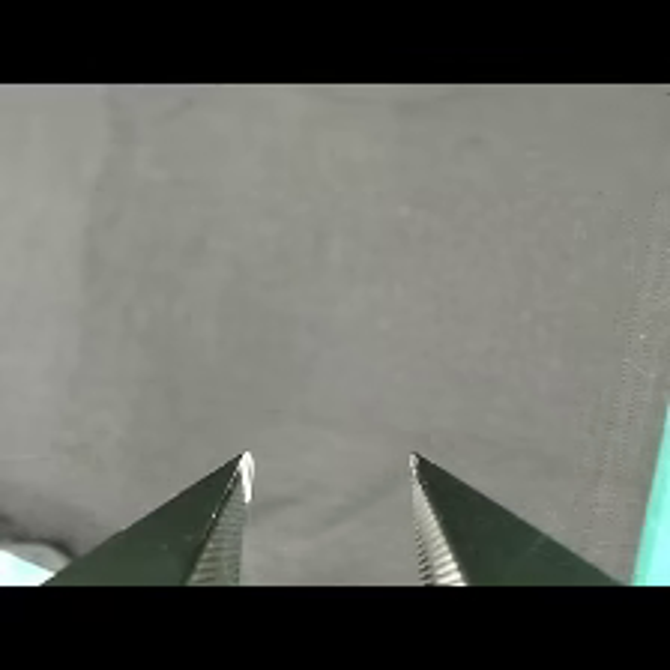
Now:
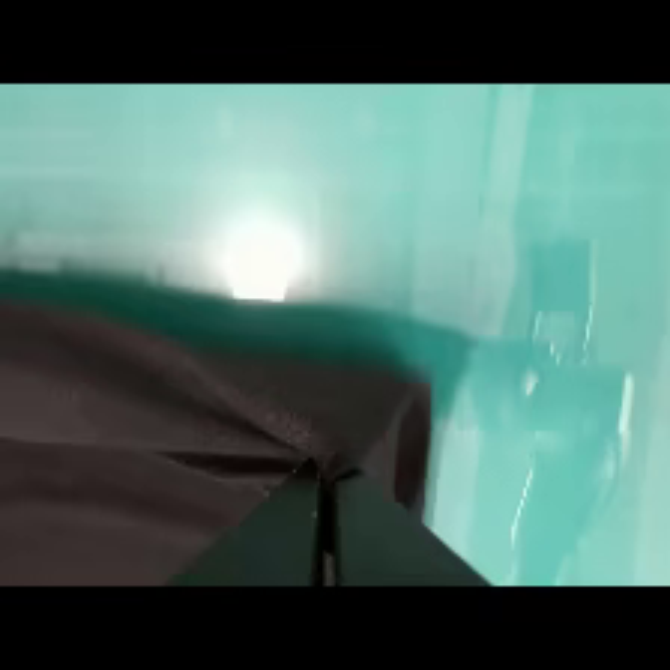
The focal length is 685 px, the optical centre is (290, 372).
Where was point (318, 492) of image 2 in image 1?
on the gripper
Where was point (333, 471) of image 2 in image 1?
on the gripper
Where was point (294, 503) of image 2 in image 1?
on the gripper
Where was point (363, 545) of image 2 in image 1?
on the gripper
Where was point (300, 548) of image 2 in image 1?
on the gripper
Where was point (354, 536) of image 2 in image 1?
on the gripper
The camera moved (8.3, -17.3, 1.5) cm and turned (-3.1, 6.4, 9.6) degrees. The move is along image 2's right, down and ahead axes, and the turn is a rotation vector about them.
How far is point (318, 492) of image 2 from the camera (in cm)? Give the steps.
Match in image 1: it moves with the camera, so can't triangulate
Depth by eye ≈ 14.2 cm
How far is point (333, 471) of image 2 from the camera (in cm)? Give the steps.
Match in image 1: it moves with the camera, so can't triangulate
Depth by eye ≈ 15.3 cm
